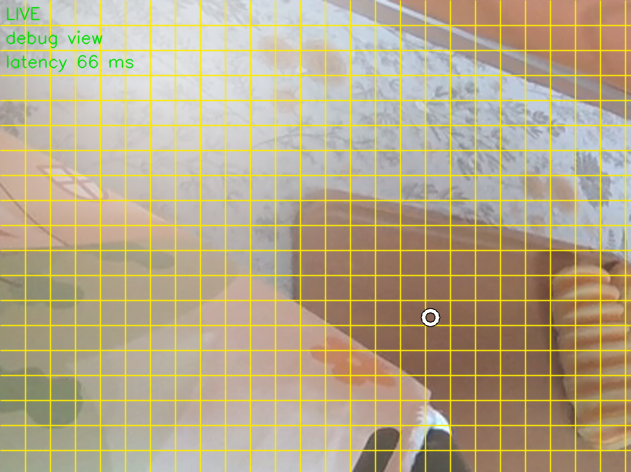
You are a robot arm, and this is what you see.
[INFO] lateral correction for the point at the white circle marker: right
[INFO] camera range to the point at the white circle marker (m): 0.48
